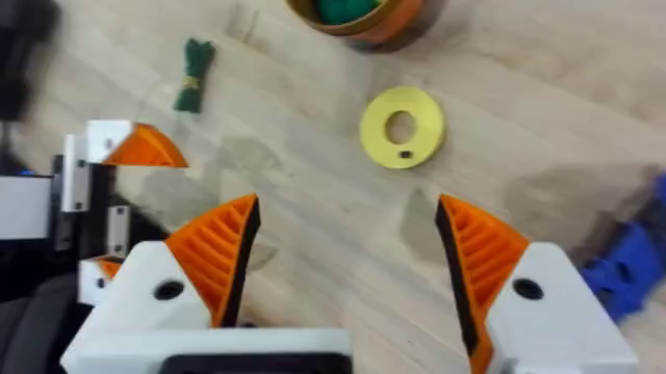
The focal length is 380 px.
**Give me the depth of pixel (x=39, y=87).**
67.5cm

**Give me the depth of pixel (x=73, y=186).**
34.9cm

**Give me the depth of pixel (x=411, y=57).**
41.7cm

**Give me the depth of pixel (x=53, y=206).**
35.3cm

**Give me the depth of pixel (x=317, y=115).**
46.4cm

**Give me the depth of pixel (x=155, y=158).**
35.2cm

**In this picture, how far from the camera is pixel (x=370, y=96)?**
43.7cm

